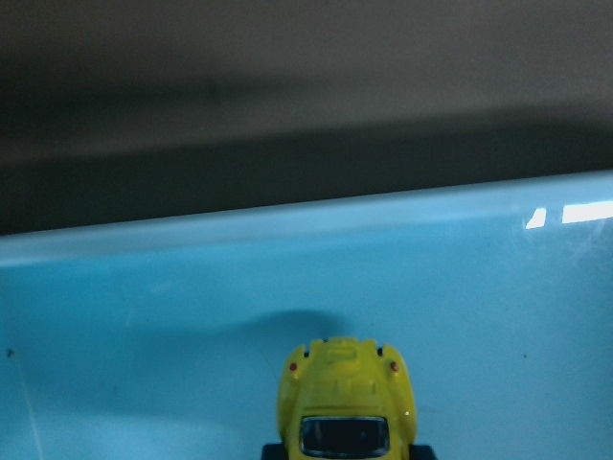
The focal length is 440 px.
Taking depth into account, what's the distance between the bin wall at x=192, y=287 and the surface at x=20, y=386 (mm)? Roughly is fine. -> 90 mm.
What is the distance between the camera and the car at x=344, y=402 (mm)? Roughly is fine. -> 124 mm.
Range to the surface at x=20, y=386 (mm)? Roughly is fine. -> 190 mm.
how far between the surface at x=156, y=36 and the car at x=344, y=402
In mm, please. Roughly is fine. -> 143 mm.
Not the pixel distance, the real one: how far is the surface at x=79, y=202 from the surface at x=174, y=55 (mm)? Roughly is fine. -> 69 mm.
